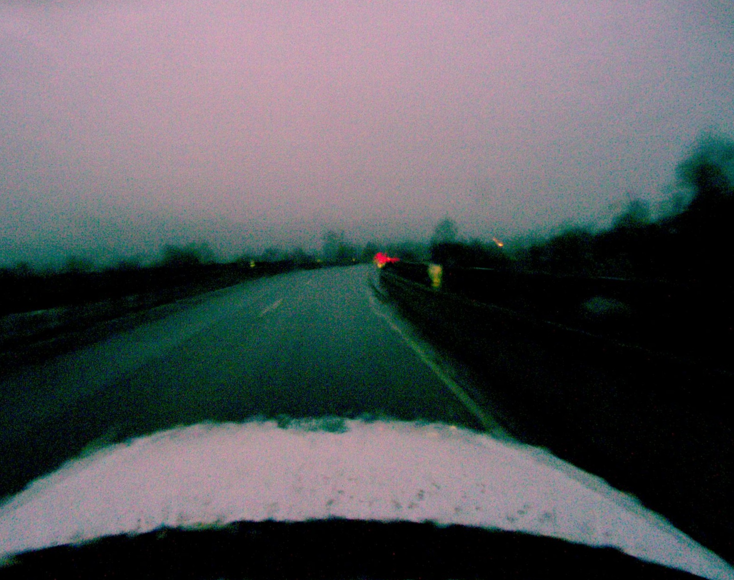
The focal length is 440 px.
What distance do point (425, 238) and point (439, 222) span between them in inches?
18.4

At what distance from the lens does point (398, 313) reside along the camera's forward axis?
1181cm

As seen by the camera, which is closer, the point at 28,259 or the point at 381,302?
the point at 28,259

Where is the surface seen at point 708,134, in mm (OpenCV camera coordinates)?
(15749, -7331, 22626)

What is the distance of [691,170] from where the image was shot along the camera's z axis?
2392 cm

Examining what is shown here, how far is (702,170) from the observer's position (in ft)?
76.8

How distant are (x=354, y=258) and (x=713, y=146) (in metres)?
58.6

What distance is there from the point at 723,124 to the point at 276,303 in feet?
73.8

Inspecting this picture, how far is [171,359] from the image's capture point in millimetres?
6254

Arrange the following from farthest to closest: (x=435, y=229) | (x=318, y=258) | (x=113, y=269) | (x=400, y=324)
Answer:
(x=318, y=258) → (x=113, y=269) → (x=435, y=229) → (x=400, y=324)

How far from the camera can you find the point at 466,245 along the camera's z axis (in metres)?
10.7

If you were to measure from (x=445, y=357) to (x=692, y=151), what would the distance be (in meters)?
20.3

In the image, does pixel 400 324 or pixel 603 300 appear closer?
pixel 603 300

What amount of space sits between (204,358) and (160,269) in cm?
1339

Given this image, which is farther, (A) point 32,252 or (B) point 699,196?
(B) point 699,196

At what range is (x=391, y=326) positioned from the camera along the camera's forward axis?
9749mm

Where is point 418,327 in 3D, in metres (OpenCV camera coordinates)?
(0.98, 0.75, 9.41)

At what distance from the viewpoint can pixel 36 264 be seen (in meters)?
8.67

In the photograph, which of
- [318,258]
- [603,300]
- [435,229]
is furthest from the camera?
[318,258]

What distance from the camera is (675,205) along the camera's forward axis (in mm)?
23582

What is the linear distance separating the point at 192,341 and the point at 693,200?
25.0 m

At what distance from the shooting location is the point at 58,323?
8911 mm

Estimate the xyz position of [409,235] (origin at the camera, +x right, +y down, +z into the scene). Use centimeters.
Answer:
(94, -132, 1084)
